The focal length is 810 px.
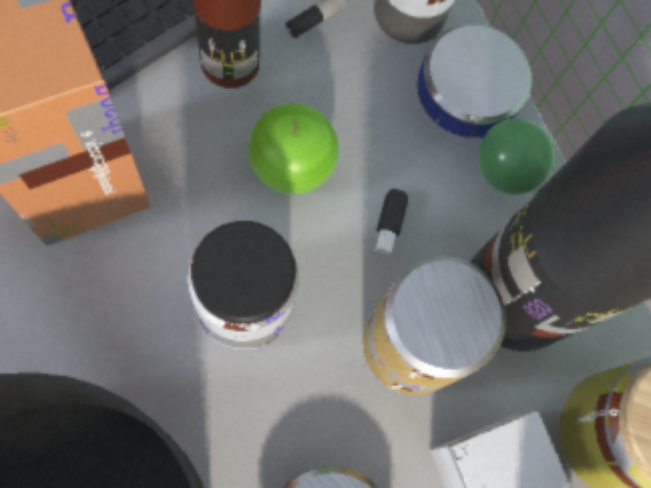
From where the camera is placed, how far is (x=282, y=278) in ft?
1.604

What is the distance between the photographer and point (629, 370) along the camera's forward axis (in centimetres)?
49.7

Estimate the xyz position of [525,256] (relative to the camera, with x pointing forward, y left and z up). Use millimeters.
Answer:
(461, -116, -7)

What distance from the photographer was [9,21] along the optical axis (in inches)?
16.29

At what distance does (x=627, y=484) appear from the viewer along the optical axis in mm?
497

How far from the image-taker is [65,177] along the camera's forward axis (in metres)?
0.492

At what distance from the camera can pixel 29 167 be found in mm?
461

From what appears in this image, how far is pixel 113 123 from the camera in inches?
17.89

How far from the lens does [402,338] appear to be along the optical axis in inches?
18.59

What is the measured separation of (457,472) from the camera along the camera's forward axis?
51.0cm
